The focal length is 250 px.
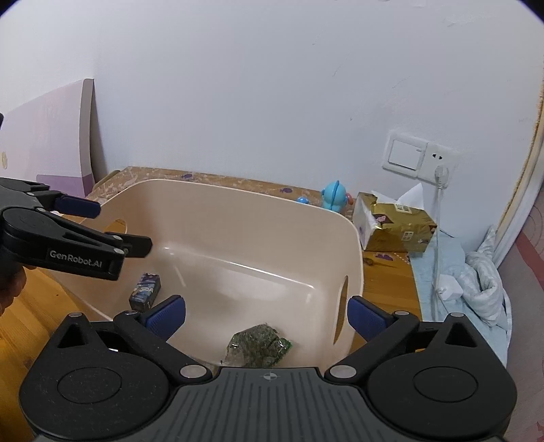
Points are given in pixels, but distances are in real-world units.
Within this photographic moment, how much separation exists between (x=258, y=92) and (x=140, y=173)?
14.94 inches

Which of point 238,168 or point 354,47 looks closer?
point 354,47

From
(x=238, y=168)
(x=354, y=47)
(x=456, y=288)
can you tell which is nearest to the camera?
(x=354, y=47)

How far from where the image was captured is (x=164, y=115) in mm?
545

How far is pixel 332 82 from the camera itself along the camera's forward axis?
0.425 metres

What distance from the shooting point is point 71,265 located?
11.4cm

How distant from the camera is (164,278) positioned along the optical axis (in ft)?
1.117

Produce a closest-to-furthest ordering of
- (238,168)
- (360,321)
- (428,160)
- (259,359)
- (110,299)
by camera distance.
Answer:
(360,321), (259,359), (110,299), (428,160), (238,168)

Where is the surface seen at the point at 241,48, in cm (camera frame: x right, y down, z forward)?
(-5.8, -39.7, 41.6)

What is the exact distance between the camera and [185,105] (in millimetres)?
521

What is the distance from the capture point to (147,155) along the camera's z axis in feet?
2.056

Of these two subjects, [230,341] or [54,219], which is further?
[230,341]

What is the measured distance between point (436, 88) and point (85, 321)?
606 mm

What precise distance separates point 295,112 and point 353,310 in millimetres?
469

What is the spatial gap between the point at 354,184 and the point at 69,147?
2.667 feet

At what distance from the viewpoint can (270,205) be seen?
11.94 inches

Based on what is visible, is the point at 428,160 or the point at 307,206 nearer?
the point at 307,206

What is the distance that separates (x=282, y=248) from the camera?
1.090 feet

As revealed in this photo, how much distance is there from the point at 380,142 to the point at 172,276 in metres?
0.474

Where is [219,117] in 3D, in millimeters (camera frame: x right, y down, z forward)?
(-114, -278, 525)

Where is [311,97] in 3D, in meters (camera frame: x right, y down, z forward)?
(0.087, -0.291, 0.454)

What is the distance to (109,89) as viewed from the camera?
515mm

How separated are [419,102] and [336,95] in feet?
0.583
